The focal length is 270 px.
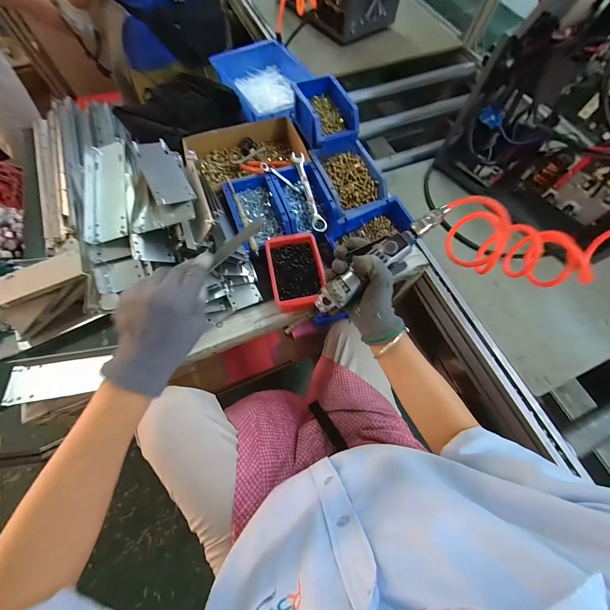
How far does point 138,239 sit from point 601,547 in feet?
1.90

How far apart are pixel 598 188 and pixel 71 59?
2.01 metres

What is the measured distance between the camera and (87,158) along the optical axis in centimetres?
44.6

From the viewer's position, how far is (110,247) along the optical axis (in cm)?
42.9

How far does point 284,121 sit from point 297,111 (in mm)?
51

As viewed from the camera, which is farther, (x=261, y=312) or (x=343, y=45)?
(x=343, y=45)

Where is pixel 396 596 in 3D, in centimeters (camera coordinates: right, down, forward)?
(5.7, 18.2, 16.7)

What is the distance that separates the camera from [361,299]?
0.38m

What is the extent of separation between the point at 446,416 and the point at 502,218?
269mm

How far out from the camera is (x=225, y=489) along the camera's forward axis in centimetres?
41.2

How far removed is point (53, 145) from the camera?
62.2cm

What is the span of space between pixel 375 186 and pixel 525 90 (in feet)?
1.22

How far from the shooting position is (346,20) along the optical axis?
2.902 feet

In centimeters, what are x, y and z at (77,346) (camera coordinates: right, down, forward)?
(-43.3, 7.9, 50.6)

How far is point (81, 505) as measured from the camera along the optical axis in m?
0.25

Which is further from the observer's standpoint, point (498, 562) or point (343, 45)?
point (343, 45)

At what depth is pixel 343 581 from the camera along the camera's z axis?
0.19 metres

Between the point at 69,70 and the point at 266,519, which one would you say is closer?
the point at 266,519

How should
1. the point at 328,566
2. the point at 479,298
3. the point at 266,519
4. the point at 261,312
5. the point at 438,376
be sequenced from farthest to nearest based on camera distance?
the point at 479,298
the point at 261,312
the point at 438,376
the point at 266,519
the point at 328,566

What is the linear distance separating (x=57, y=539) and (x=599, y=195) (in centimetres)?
95.8

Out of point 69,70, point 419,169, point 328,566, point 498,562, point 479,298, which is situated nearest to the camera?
point 498,562

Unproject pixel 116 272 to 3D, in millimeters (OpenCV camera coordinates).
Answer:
(-301, -52, 427)

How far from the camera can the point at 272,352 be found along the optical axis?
861 mm
